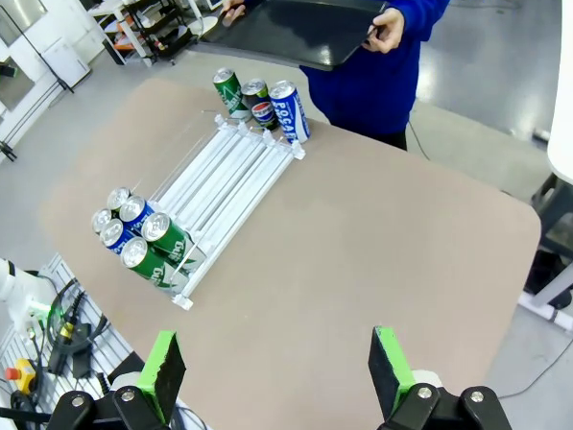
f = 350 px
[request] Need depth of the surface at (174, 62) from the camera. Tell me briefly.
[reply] That's 109 inches.
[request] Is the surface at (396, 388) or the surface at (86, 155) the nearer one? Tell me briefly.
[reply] It looks like the surface at (396, 388) is nearer.
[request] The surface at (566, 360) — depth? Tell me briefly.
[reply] It's 40 inches away.
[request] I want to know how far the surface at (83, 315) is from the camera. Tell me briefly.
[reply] 33 inches or so.
